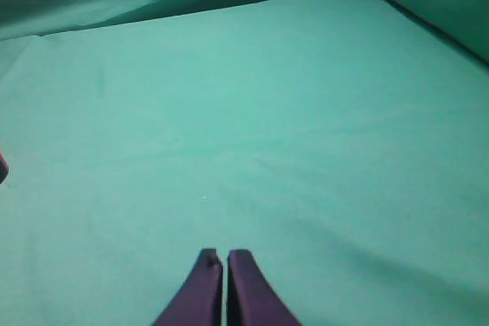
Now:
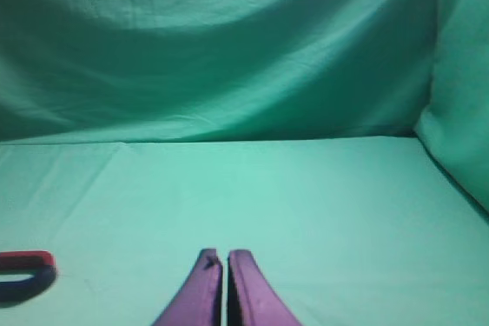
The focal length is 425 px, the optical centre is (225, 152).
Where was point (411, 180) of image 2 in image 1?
[367, 23]
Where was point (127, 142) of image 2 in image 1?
[40, 34]
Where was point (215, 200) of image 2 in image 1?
[150, 76]
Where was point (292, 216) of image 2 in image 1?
[239, 78]
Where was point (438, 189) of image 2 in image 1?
[397, 27]
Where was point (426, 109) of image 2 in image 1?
out of view
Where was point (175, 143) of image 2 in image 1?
[99, 28]
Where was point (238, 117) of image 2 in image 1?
out of view
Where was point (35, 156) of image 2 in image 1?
out of view
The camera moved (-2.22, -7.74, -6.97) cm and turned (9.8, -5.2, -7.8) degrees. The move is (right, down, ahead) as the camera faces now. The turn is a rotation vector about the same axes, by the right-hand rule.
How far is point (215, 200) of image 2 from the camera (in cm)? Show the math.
In image 1: (150, 76)
Lens distortion: small
Corrected for the turn = (150, 76) rotated by (-9.8, 5.2, 7.8) degrees = (196, 143)
Shift in y = 143 - 200 = -57 px
Pixels from centre = 143 - 152 = -9 px
Depth = (focal length × move down - pixels from centre × move ahead) / shift = (425 × (-7.74) - (-9) × (-6.97)) / (-57) = (-3289.5 - 62.73) / (-57) = -3352.23 / (-57) = 58.8 cm
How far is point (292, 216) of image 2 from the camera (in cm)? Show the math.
In image 1: (239, 78)
Lens distortion: small
Corrected for the turn = (239, 78) rotated by (-9.8, 5.2, 7.8) degrees = (282, 156)
Shift in y = 156 - 216 = -60 px
Pixels from centre = 156 - 152 = 4 px
Depth = (focal length × move down - pixels from centre × move ahead) / shift = (425 × (-7.74) - 4 × (-6.97)) / (-60) = (-3289.5 - (-27.88)) / (-60) = -3261.62 / (-60) = 54.4 cm
